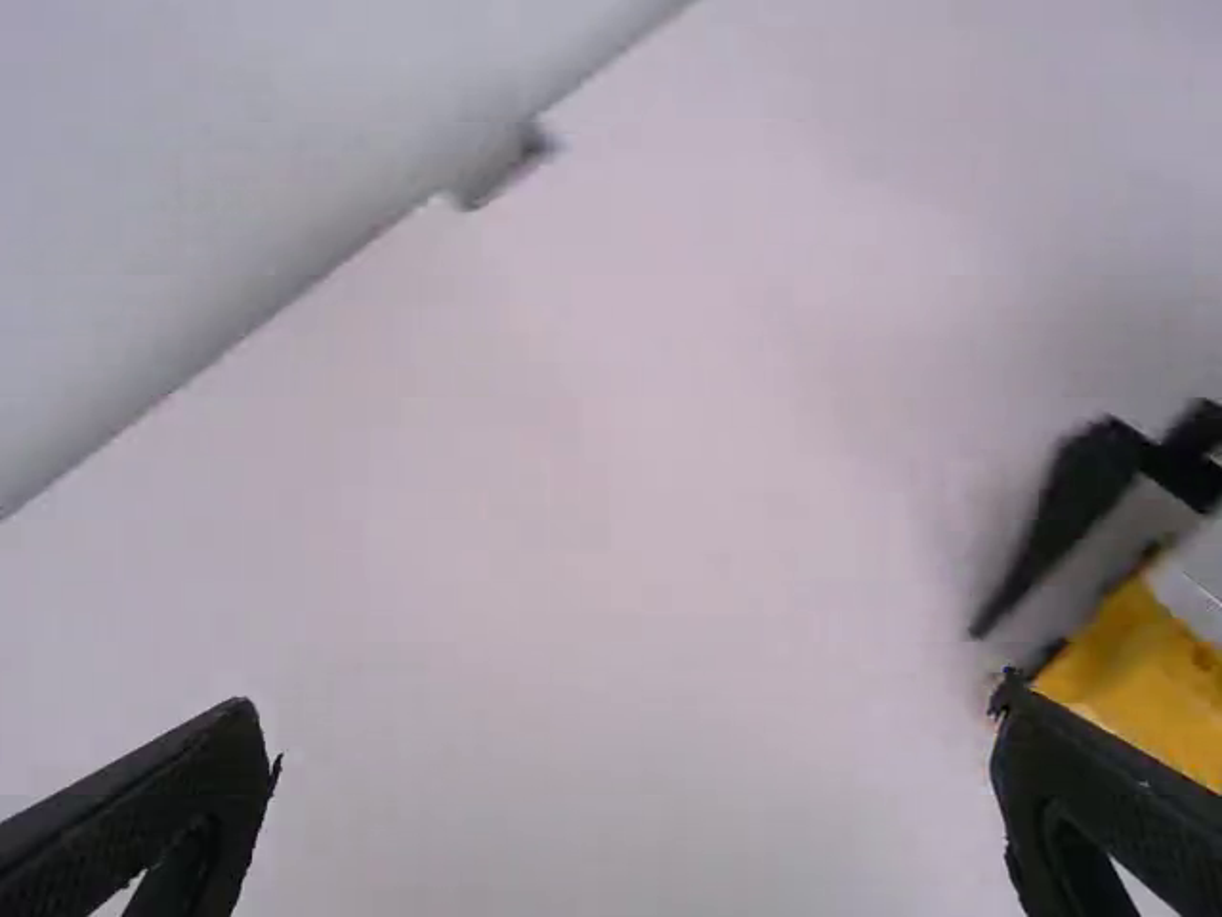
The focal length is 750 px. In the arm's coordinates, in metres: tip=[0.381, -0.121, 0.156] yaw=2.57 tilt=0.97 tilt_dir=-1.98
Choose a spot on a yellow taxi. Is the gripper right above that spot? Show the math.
Yellow taxi: pixel (1144, 673)
Going straight down, the gripper lands at: (755, 816)
Gap right in the picture ≈ 0.119 m
Gap up in the picture ≈ 0.034 m
Picture right, in the arm's axes = (cos(yaw), sin(yaw)) = (cos(2.57), sin(2.57)) = (-0.841, 0.541)
Picture up, in the arm's axes = (-sin(yaw), cos(yaw)) = (-0.541, -0.841)
Move = gap right · picture right + gap up · picture up = 0.119 · (-0.841, 0.541) + 0.034 · (-0.541, -0.841) = (-0.118, 0.036) m
New position = tip + move = (0.381, -0.121) + (-0.118, 0.036) = (0.263, -0.085) m
Length of the move = √((-0.118)² + 0.036²) = 0.123 m
Lined up (within 0.02 m)? 0.123 ≥ 0.02, so no
